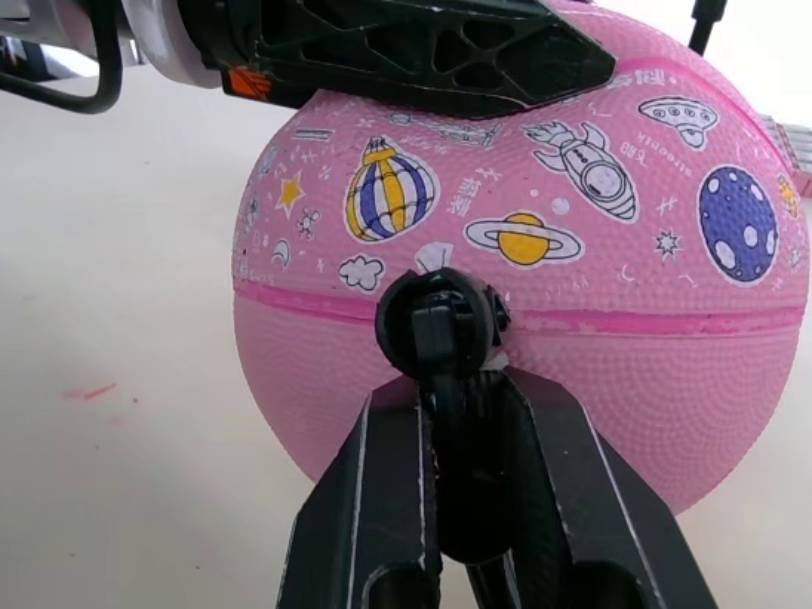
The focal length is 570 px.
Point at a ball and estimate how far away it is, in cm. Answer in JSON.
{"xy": [630, 215], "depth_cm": 10.9}
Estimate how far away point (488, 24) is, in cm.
11.3
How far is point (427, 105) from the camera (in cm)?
12.3
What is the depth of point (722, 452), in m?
0.132
